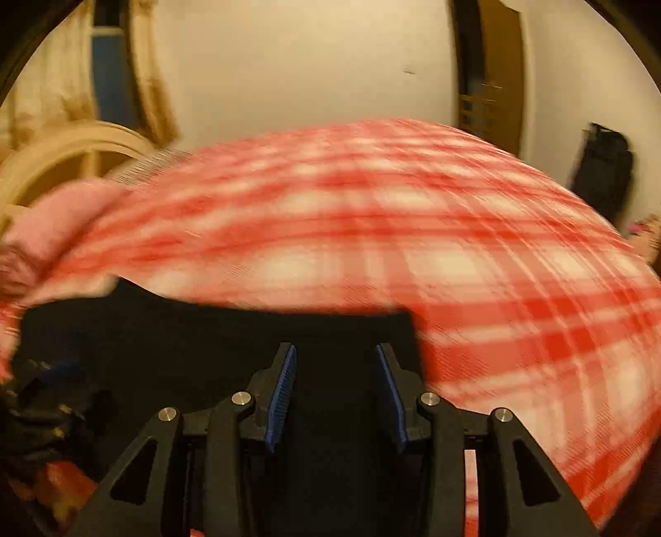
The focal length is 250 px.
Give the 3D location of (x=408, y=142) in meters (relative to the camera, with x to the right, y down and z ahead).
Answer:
(0.238, -0.447, 0.689)

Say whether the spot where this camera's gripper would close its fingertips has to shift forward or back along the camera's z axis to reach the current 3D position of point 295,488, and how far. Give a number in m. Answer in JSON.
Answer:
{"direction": "back", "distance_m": 0.029}

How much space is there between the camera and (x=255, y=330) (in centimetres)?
18.6

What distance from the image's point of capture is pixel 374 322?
0.18 meters

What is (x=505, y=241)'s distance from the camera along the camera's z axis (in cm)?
25.6

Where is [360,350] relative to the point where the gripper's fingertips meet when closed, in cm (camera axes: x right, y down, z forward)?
(1.7, 0.8, 3.7)

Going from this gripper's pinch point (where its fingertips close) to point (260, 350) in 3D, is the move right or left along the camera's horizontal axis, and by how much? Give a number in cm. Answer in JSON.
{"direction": "left", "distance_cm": 5.3}

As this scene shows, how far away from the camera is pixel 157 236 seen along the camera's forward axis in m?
0.38

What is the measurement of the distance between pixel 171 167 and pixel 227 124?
3.100 feet

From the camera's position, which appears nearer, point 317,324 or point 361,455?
point 361,455

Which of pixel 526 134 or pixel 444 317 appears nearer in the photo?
pixel 444 317

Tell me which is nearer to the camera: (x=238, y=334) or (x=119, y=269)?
(x=238, y=334)

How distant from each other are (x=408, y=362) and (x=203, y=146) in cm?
217.3

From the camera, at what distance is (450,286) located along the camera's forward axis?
0.21 metres

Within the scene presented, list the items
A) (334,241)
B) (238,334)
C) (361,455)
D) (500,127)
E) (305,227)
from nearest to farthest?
(361,455) → (238,334) → (334,241) → (305,227) → (500,127)

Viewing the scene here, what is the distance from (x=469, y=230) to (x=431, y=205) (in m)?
0.08

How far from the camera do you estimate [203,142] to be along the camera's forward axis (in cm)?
165.0

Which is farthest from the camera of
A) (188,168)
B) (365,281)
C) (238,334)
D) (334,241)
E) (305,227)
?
(188,168)

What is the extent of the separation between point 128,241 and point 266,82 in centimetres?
186.1

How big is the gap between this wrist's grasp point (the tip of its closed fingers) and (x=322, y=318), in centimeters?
6.2

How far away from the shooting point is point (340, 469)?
4.31 inches

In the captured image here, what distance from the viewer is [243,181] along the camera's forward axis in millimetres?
530

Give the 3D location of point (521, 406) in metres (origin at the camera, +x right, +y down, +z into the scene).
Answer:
(0.127, 0.083, 0.123)

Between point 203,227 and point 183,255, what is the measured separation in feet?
0.26

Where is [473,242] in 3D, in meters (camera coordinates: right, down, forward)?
(0.161, -0.048, 0.259)

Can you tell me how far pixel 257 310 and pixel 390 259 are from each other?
0.443 ft

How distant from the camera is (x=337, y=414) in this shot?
135mm
